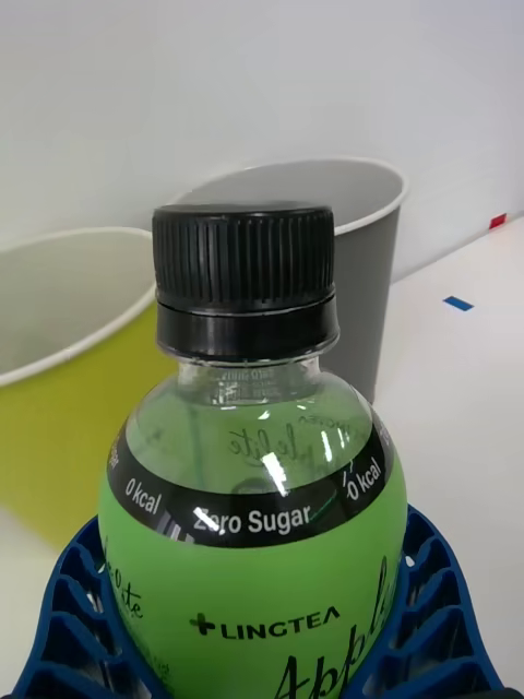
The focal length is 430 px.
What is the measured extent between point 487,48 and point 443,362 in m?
0.40

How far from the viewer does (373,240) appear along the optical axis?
0.31m

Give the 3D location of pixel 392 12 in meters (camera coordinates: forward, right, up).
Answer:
(0.445, 0.138, 0.356)

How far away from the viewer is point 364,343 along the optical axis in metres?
0.38

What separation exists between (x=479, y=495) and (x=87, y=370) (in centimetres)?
33.3

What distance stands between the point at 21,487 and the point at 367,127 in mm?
499

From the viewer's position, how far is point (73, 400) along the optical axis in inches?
9.20

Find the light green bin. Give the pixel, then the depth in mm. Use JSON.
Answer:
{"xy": [60, 360], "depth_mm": 214}

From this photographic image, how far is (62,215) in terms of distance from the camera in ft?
1.21

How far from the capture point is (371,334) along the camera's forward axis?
0.38m

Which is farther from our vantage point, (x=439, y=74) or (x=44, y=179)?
(x=439, y=74)

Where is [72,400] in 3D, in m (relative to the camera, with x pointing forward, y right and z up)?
(0.233, -0.102, -0.026)

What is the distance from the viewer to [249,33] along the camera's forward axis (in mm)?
382

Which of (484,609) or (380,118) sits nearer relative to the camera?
(484,609)

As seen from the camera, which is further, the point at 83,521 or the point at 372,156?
the point at 372,156

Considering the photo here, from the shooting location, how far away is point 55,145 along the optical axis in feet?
1.12

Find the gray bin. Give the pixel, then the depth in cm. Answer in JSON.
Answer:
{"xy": [360, 273], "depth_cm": 32.0}

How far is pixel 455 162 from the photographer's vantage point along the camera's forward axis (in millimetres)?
615

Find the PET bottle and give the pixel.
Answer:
(253, 513)

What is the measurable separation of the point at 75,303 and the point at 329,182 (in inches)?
10.65
